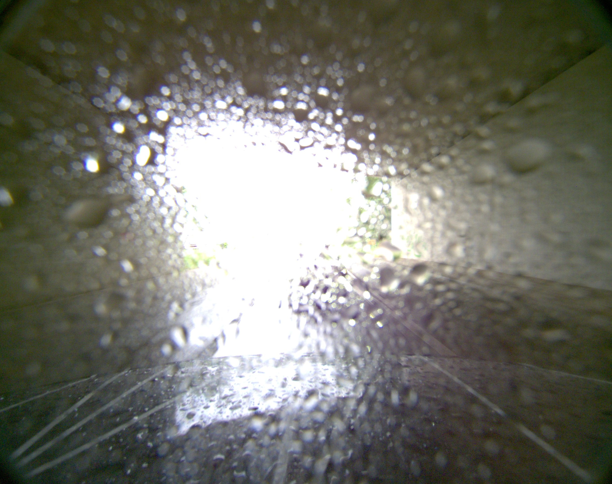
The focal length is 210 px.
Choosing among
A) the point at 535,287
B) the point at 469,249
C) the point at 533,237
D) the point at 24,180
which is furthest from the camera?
the point at 469,249

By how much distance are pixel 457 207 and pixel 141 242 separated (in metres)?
14.4

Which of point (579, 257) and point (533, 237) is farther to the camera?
point (533, 237)

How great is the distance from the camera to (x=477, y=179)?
31.8ft

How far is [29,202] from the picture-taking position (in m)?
4.95

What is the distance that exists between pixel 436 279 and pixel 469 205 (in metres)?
4.44

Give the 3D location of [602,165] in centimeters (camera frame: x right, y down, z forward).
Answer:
(757, -202, 551)

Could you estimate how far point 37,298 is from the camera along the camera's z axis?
5.08m

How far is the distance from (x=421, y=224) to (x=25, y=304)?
17.5 meters

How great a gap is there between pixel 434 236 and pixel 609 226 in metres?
7.75

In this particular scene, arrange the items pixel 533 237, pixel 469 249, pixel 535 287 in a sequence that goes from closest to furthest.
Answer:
pixel 535 287
pixel 533 237
pixel 469 249

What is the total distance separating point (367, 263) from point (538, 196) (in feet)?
31.5

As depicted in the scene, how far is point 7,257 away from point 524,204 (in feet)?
47.5

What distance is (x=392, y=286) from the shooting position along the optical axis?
7928 mm

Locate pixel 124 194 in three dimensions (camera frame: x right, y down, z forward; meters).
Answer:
(-6.38, -1.73, 7.49)

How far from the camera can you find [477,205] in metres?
9.71

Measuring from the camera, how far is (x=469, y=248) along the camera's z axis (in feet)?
33.7

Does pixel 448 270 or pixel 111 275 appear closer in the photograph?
pixel 111 275

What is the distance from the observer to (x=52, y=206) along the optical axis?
17.7ft

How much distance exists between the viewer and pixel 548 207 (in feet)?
22.4

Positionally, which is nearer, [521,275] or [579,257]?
[579,257]

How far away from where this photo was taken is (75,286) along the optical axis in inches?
233

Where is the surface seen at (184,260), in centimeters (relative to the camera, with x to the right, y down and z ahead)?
(-733, 92, 1278)
